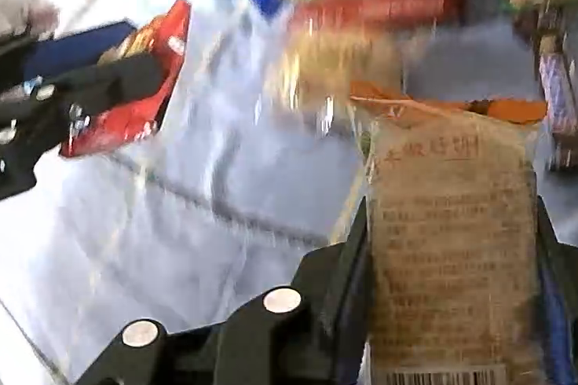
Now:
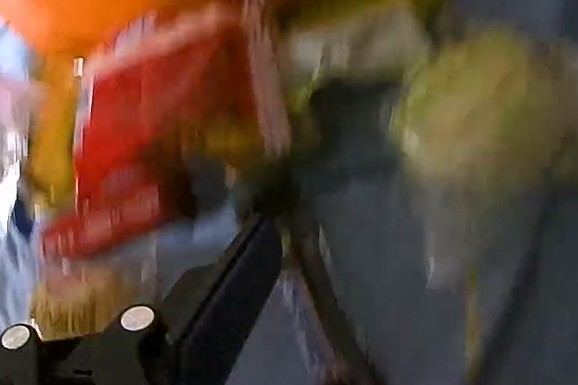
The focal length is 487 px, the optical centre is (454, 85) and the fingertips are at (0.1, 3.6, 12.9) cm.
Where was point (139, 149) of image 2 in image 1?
out of view
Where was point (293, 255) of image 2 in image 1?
[555, 49]
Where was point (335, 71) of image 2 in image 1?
out of view
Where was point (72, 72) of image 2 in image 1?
out of view
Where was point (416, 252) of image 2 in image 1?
out of view
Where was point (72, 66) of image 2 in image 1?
out of view
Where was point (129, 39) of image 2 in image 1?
out of view
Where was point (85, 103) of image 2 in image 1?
out of view
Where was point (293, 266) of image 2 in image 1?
[555, 54]
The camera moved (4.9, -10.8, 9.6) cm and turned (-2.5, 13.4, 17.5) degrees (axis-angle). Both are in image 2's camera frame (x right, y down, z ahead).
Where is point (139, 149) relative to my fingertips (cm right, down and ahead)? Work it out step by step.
Same point in image 1: out of view, so can't triangulate
Depth ≈ 16.9 cm
Right of the camera ≈ -13.0 cm
Down from the camera ≈ 2.6 cm
From the fingertips = (right, down, depth) - fingertips = (-13.0, 2.6, 16.9) - (0.1, 3.6, 12.9) = (-13.1, -1.0, 4.0) cm
Would the fingertips close on that exact spot? no
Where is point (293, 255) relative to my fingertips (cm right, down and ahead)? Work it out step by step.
Same point in image 1: (555, 49)
Lens distortion: noticeable, but triangulation still works here
Corrected for the turn = (555, 49) rotated by (2.5, -13.4, -17.5) degrees = (423, 17)
Shift in y = 17 - 255 = -238 px
Pixels from centre = 17 - 85 = -68 px
Depth = (focal length × move down - pixels from centre × move ahead) / shift = (487 × (-10.8) - (-68) × 9.6) / (-238) = (-5259.6 - (-652.8)) / (-238) = -4606.8 / (-238) = 19.4 cm
Right of the camera ≈ -7.0 cm
Down from the camera ≈ 7.4 cm
From the fingertips = (right, down, depth) - fingertips = (-7.0, 7.4, 19.4) - (0.1, 3.6, 12.9) = (-7.1, 3.8, 6.5) cm
Would the fingertips close on that exact spot? no
